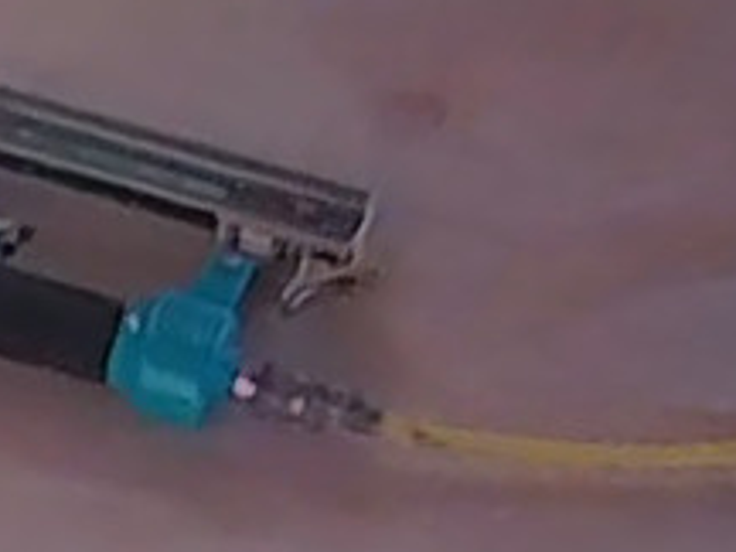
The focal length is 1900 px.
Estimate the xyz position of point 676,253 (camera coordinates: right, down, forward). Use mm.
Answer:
(130, -9, 842)

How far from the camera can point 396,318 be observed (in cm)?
80.7

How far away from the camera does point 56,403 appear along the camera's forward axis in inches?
29.24

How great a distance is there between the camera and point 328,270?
78.6 cm

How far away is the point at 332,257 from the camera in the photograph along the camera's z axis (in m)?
0.785

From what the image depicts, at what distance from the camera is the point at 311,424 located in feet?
2.429

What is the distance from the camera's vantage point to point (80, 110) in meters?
0.818

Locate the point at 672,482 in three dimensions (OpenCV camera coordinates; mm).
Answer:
(115, 79, 751)

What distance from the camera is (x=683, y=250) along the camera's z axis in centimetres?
84.5

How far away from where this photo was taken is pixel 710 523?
0.740 meters

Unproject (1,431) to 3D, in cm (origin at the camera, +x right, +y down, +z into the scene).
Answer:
(-14.3, 6.1, 73.7)

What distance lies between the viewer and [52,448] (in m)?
0.734
